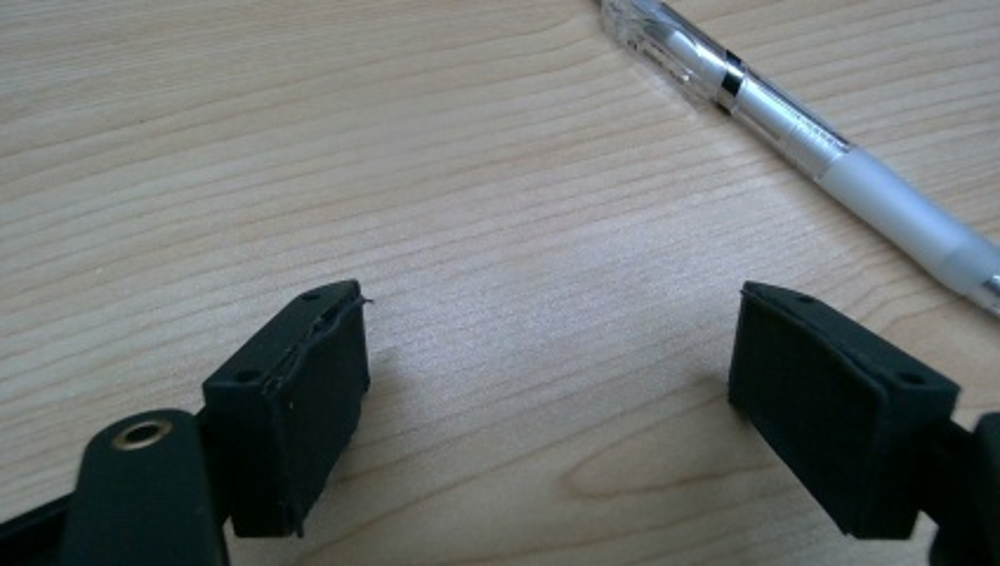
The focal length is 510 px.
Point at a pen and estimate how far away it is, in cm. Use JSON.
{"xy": [954, 253], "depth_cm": 11.0}
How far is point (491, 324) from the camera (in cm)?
11.1
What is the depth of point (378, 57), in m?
0.153
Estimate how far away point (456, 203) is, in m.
0.127
